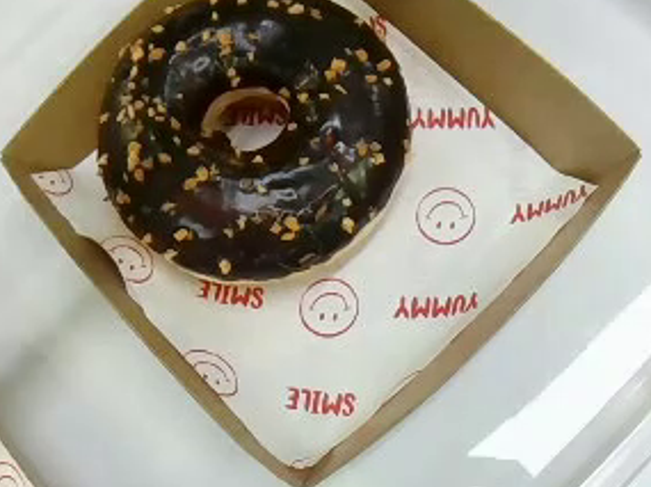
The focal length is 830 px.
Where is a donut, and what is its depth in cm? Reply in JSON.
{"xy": [236, 216], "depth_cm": 22.2}
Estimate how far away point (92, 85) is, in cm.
24.5
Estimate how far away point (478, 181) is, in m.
0.23
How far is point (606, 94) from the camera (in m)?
0.23
